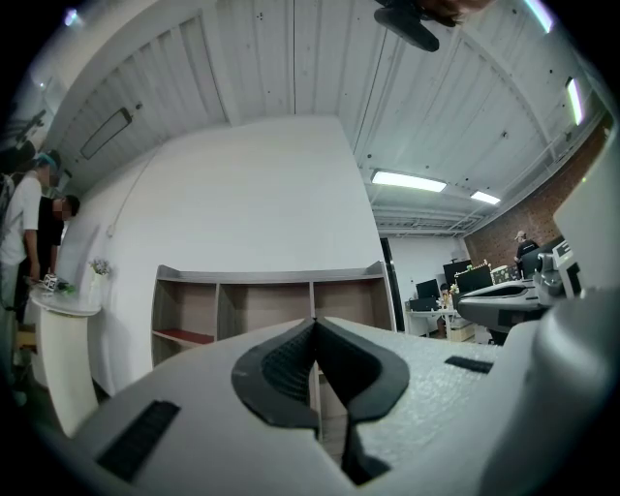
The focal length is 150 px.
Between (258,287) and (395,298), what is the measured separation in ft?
11.309

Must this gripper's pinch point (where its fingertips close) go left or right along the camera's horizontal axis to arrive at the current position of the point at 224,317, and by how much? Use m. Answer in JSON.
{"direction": "left", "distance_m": 0.306}

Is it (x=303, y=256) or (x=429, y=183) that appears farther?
(x=429, y=183)

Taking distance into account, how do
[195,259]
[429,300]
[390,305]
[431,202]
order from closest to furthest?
[390,305] → [195,259] → [429,300] → [431,202]

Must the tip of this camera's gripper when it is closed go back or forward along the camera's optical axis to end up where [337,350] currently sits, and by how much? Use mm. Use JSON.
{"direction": "back", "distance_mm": 29}

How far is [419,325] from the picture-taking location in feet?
8.976

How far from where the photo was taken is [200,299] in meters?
0.518

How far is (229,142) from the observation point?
942mm

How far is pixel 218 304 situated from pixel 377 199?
107.07 inches

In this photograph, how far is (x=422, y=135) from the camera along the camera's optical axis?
1299 mm

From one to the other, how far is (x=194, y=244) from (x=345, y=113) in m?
1.757

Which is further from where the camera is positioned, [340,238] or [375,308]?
[340,238]

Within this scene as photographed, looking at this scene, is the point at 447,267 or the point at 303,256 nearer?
the point at 303,256

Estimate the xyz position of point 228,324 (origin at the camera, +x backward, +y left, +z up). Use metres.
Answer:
(-0.443, 0.295, -0.277)

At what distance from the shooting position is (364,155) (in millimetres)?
1679

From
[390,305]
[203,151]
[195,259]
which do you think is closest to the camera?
[390,305]

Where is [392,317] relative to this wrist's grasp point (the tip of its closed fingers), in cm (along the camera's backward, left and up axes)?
(-30.5, -25.8, -18.0)

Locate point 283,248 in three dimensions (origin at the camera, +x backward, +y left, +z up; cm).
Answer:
(-62.5, 12.1, -1.0)

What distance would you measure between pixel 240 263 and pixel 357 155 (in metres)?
1.895

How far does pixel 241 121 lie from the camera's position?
1.046 m

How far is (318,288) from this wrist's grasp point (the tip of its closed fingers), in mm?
471

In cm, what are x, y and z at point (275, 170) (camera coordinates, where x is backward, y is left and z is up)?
(-81.5, 21.6, 46.3)

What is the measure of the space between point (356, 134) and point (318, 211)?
1.414m

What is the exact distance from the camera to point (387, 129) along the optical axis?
1315mm

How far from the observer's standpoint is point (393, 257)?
11.091 feet

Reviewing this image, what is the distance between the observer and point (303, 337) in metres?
0.090

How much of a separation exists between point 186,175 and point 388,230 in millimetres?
3758
